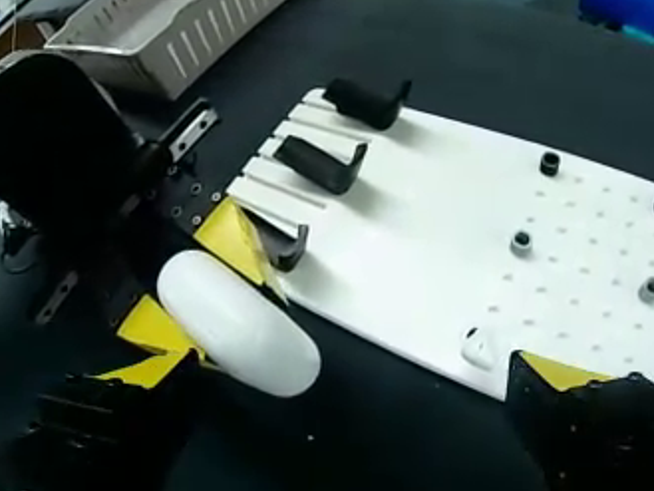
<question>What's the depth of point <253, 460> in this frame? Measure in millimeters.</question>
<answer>208</answer>
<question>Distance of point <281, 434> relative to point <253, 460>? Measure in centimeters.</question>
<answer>2.3</answer>
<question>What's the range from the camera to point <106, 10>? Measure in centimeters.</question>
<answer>54.5</answer>
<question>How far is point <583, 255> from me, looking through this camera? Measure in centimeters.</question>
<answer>20.1</answer>
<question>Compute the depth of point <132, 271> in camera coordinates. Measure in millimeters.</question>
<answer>167</answer>
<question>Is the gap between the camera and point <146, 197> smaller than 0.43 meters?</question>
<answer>yes</answer>
